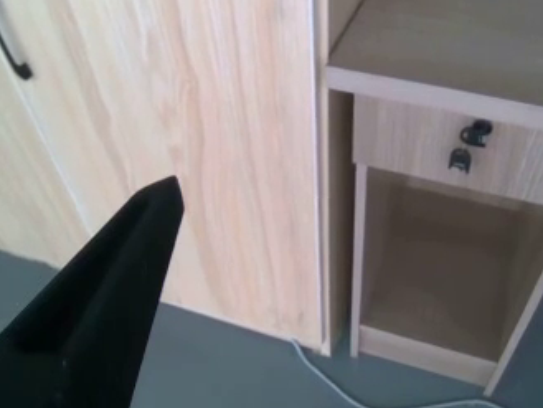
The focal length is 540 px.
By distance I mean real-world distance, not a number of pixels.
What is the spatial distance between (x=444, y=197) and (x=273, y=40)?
26.78 inches

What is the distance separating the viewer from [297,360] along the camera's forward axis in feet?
3.460

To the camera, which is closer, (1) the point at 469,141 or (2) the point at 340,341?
(1) the point at 469,141

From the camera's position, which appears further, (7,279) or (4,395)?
(7,279)

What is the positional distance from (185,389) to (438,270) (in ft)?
1.740

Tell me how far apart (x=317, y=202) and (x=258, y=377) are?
0.468 m

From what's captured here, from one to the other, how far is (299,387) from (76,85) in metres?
0.650

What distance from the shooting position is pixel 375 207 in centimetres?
81.7

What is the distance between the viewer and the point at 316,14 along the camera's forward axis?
0.545 m

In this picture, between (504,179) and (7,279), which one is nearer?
(504,179)

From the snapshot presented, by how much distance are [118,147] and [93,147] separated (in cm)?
4.5

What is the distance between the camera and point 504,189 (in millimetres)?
607

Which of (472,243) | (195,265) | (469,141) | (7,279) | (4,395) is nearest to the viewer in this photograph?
(4,395)

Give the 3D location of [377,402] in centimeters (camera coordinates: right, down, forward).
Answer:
(19.6, 37.0, 99.0)

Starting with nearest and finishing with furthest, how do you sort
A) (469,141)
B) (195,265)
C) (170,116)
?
(469,141)
(170,116)
(195,265)

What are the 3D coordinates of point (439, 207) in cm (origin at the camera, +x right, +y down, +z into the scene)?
(35.2, 0.8, 110.8)

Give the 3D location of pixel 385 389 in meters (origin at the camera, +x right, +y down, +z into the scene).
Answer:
(0.214, 0.351, 1.003)

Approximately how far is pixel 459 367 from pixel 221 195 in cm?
54.3

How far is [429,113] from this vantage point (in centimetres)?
56.8

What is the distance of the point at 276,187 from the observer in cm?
73.1

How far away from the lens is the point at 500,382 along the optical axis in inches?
38.85

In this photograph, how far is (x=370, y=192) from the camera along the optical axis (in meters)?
0.743

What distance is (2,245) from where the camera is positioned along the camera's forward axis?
1163 mm
